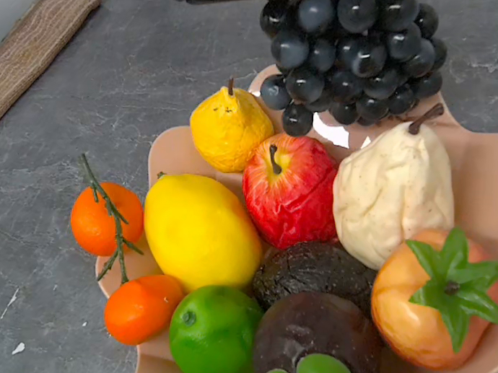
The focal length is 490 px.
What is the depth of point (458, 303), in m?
0.19
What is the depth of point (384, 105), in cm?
25.5
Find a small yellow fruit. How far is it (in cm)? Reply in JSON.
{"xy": [232, 125], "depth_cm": 31.1}
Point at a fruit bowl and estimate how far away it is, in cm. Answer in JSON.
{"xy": [492, 158], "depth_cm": 27.0}
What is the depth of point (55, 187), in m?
0.46
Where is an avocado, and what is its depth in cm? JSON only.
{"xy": [315, 266], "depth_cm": 26.4}
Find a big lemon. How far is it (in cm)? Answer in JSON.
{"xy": [203, 242], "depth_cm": 27.8}
